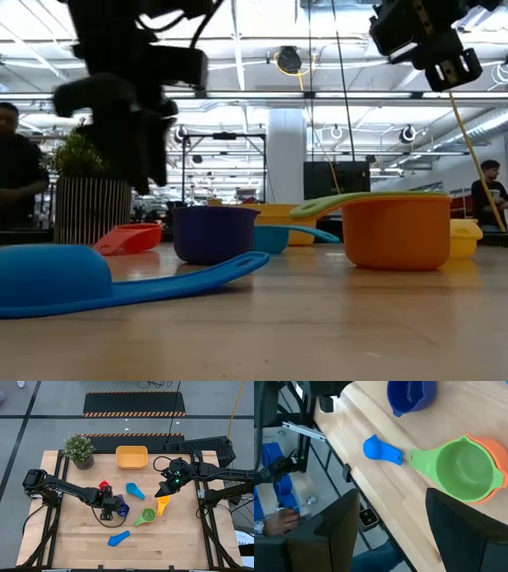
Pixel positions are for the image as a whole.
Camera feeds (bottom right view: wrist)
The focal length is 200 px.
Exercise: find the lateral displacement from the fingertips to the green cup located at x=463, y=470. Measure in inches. Right by 4.8 in.
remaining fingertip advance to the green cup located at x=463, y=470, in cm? Around 17.2 cm.
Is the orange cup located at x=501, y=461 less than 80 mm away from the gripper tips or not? No.
